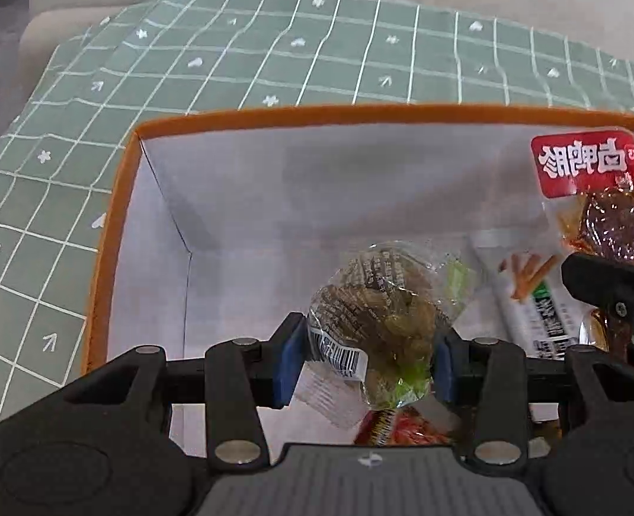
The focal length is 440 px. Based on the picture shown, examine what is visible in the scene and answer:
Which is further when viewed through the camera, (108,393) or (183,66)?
(183,66)

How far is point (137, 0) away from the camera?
50.0 cm

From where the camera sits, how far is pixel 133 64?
40.2cm

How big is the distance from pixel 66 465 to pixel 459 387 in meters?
0.084

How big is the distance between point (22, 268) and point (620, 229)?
0.371 metres

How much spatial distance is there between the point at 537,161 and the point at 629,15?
0.604m

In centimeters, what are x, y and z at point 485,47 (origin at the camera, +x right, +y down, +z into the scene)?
(18.0, -22.9, 41.8)

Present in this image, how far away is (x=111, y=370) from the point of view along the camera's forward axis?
8.4 centimetres

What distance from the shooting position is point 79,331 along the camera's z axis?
0.844 ft

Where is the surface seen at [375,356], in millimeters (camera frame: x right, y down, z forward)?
(17, 29, 128)

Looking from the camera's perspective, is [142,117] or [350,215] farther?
[142,117]

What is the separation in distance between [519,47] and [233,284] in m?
0.404

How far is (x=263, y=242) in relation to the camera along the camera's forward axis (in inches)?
11.07

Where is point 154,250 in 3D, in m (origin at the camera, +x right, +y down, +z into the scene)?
(-0.084, -0.003, 0.218)

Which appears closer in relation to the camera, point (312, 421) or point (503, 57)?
point (312, 421)

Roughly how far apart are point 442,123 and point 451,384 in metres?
0.141

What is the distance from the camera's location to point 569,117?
0.647ft

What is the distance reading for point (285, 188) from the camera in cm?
23.6

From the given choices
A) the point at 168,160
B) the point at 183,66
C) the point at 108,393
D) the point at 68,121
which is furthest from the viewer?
the point at 183,66

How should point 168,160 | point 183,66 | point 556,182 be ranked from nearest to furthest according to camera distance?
point 556,182, point 168,160, point 183,66

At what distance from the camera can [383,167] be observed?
22.6 cm

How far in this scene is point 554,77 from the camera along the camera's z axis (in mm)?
394

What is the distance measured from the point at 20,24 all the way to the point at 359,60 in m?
1.674
